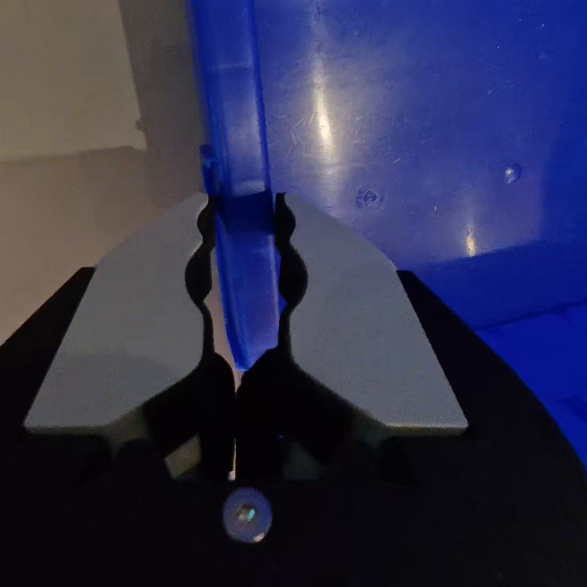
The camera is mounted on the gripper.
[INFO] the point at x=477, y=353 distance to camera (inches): 3.3
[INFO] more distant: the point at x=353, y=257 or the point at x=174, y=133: point at x=174, y=133
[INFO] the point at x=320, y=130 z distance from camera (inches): 6.5
